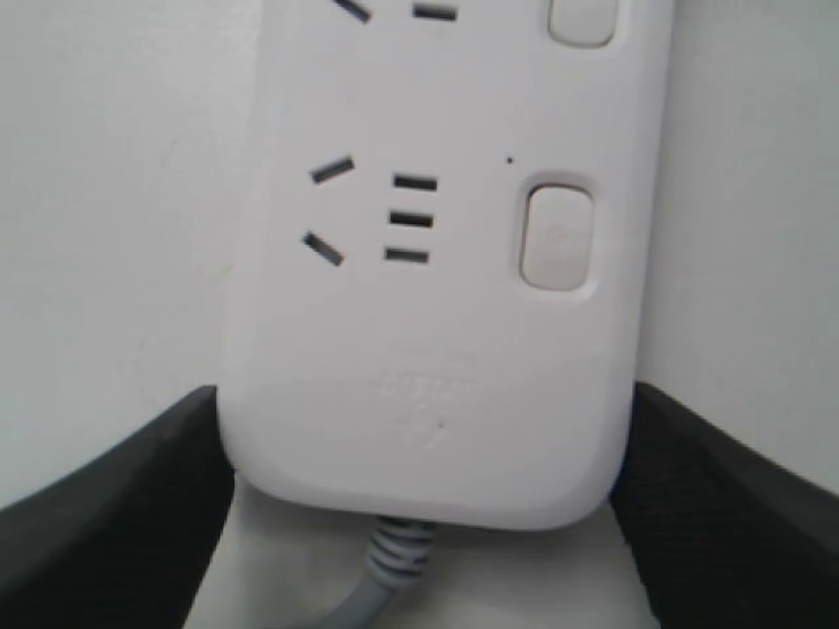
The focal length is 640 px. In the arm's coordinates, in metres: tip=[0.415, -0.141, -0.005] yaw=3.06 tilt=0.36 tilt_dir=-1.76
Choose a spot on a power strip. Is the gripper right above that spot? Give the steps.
Power strip: pixel (433, 341)
Spot straight below the gripper: (426, 457)
Error right in the image ≈ 0.000 m
Error up in the image ≈ 0.023 m
Image right, in the arm's axes = (cos(yaw), sin(yaw)) = (cos(3.06), sin(3.06)) = (-0.997, 0.082)
Image up, in the arm's axes = (-sin(yaw), cos(yaw)) = (-0.082, -0.997)
Move = error right × image right + error up × image up = 0.000 × (-0.997, 0.082) + 0.023 × (-0.082, -0.997) = (-0.002, -0.023) m
Goal = tip + move = (0.415, -0.141) + (-0.002, -0.023) = (0.413, -0.164) m
Length of the move = √((-0.002)² + (-0.023)²) = 0.023 m
Lined up (within 0.02 m)? 0.023 ≥ 0.02, so no
